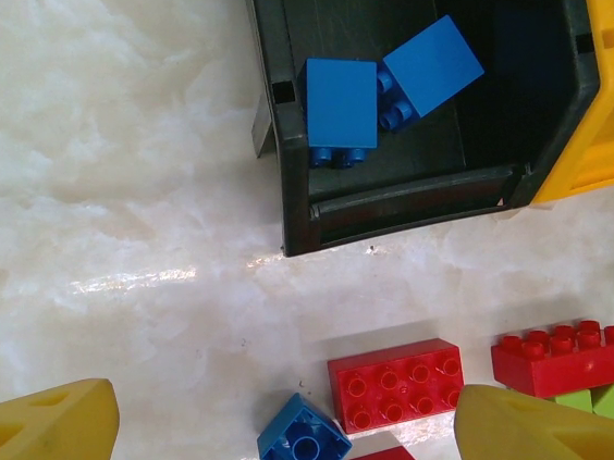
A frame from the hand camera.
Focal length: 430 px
(1) Side offset from my fingertips to the small blue brick near (304, 444)? A rough figure will do.
Solution: 1 centimeter to the right
(2) Would the red brick near (397, 384) remain out ahead of the end effector after it moves 20 centimeters forward?
Solution: No
(3) Along the approach vector, what's the offset from the TCP to the small blue brick near (304, 444)? A rough figure will do.
Solution: Around 7 centimeters
